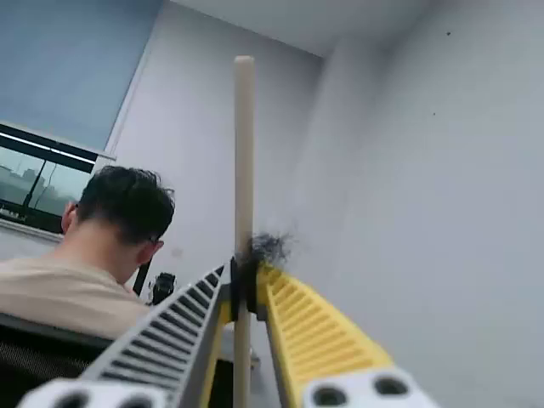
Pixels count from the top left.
The point at <416, 177> lies at roughly 5.0 ft from the camera.
From the viewpoint of this photo, the point at <274, 20> is 7.9 ft away.
From the viewpoint of this photo, the point at <334, 273> is 6.3 ft away.
The camera sees the point at <67, 104> at a depth of 7.3 ft.
The range from the camera to the point at <359, 151> is 7.0 ft.
The depth of the point at <228, 246> is 7.1 ft.
The point at <222, 247> lies at roughly 7.1 ft from the camera.
